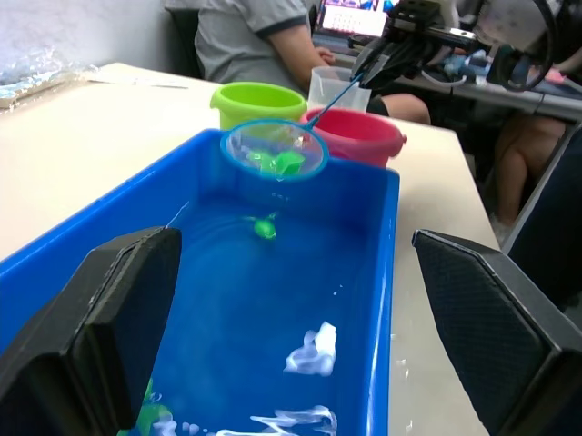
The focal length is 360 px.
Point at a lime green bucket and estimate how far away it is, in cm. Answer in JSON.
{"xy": [267, 100], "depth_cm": 45.5}
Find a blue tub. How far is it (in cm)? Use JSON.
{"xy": [255, 297], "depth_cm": 26.8}
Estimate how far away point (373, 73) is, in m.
0.352
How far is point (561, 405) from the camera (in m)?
0.055
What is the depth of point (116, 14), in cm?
81.8
